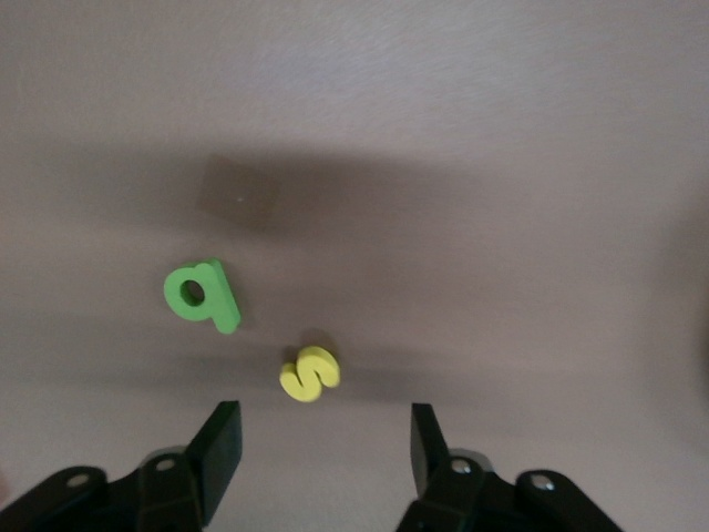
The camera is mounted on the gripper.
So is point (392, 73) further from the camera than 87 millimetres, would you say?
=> yes
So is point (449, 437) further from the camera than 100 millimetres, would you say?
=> yes
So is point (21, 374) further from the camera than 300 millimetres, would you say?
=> no
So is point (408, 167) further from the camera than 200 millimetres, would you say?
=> no
